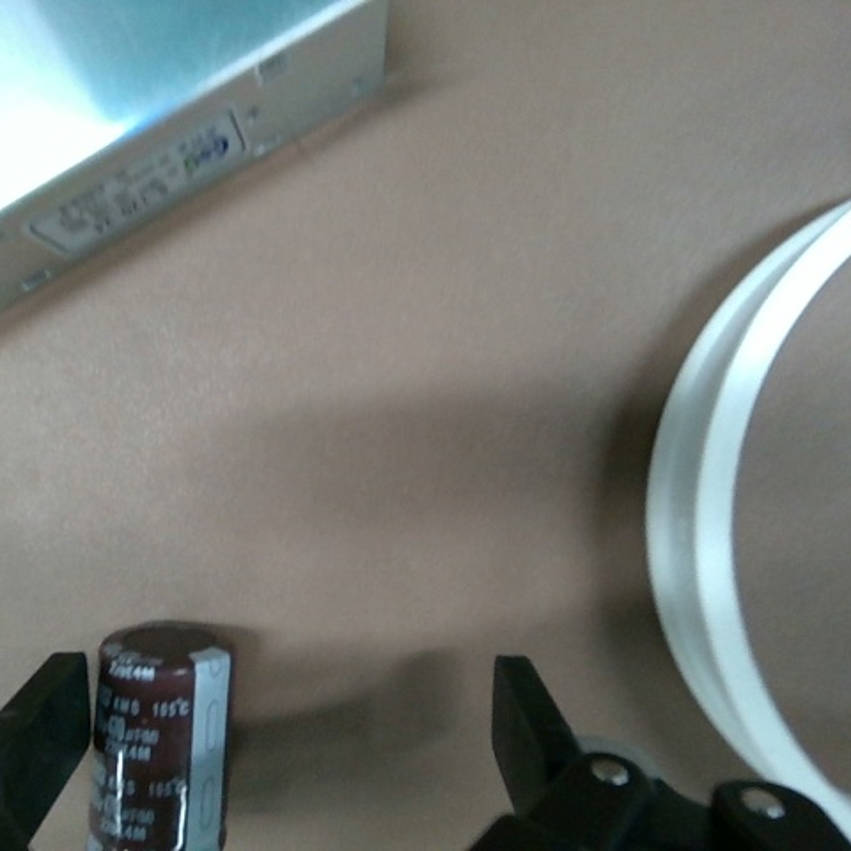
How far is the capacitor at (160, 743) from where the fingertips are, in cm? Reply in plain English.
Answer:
The capacitor at (160, 743) lies roughly 3.7 cm from the fingertips.
